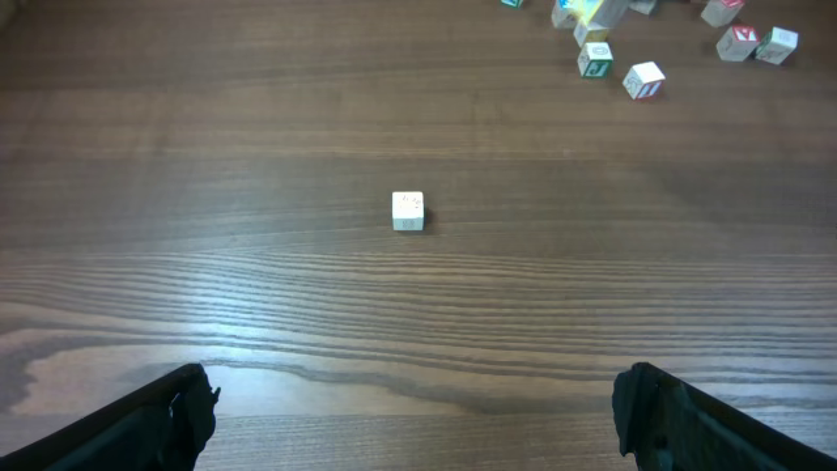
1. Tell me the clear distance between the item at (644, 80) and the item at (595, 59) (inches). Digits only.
1
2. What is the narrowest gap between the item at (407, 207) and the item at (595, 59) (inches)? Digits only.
11
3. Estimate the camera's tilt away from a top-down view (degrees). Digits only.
26
